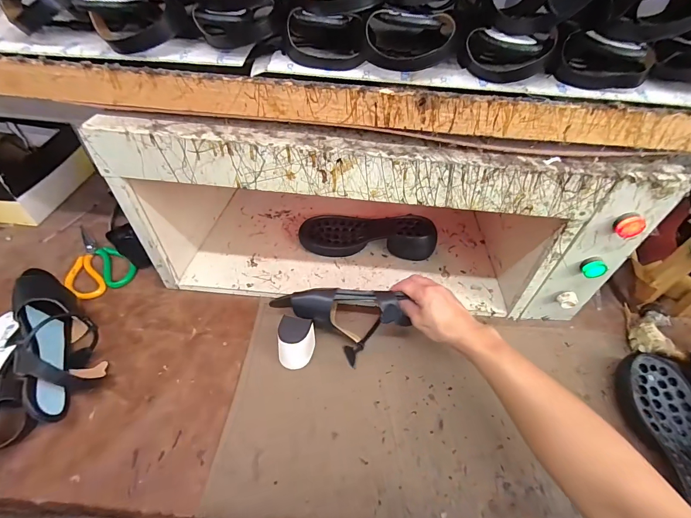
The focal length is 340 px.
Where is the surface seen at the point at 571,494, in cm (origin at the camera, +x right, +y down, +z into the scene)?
(22.0, 22.9, 32.3)

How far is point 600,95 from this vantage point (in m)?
0.351

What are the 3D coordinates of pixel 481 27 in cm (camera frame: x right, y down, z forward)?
(14.0, -23.8, 34.1)

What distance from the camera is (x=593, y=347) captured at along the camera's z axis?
0.524 metres

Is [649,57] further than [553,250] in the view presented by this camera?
No

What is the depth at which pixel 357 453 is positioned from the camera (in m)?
0.413

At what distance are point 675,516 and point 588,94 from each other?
39.7 cm

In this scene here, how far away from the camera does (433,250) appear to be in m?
0.622

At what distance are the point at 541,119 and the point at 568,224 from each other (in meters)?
0.139

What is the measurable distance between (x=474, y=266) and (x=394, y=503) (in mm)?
403

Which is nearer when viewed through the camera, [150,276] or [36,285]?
[36,285]

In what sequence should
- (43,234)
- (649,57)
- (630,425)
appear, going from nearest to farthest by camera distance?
(649,57) → (630,425) → (43,234)

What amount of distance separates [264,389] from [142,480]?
158 mm

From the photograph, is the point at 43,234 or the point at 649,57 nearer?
the point at 649,57

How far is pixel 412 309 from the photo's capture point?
1.530ft

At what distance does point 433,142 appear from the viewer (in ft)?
1.269

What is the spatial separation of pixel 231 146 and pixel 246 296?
0.881 feet

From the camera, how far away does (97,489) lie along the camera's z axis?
38.0 cm

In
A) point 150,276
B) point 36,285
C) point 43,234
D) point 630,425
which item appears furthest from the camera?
point 43,234

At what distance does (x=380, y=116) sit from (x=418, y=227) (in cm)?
28.6

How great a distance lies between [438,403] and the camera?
0.458 m

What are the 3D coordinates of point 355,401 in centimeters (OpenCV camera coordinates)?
(1.4, 19.2, 45.7)

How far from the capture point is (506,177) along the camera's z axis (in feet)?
1.214
